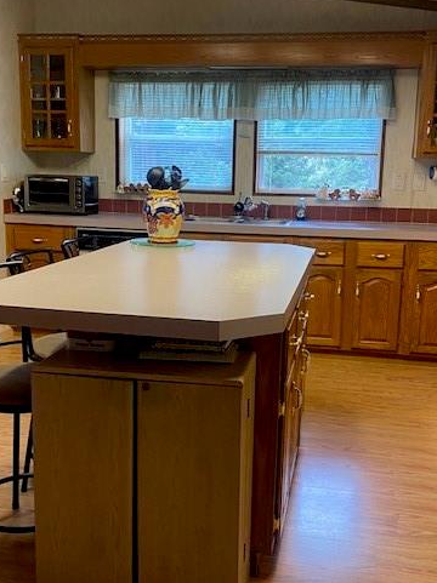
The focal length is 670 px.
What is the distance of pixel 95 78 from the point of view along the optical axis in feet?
17.2

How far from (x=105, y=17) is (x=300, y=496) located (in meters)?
4.07

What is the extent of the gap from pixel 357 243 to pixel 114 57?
223 centimetres

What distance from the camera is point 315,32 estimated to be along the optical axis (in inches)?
193

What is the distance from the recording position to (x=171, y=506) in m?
1.78

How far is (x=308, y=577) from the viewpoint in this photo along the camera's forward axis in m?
2.13

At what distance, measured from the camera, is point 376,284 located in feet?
14.8

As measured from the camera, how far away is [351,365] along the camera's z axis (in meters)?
4.49

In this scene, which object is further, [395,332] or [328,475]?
[395,332]

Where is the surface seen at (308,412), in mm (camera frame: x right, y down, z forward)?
(489, 657, 3589)

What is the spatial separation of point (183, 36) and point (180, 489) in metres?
3.81

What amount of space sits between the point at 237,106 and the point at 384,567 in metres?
3.70

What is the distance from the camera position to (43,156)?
5411mm

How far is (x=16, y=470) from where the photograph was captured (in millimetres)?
2483

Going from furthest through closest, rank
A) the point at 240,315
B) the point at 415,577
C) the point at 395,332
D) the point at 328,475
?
the point at 395,332 → the point at 328,475 → the point at 415,577 → the point at 240,315

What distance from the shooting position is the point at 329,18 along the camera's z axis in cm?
490

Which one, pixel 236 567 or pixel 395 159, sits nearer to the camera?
pixel 236 567

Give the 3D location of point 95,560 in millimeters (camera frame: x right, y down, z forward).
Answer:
(-346, 757, 1854)

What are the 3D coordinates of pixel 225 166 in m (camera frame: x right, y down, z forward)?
(0.05, -0.98, 5.26)

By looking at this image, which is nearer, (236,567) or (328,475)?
(236,567)

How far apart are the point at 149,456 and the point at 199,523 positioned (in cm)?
22

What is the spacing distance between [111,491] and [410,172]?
387 cm

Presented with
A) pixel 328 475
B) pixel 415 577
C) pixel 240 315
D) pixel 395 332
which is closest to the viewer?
pixel 240 315
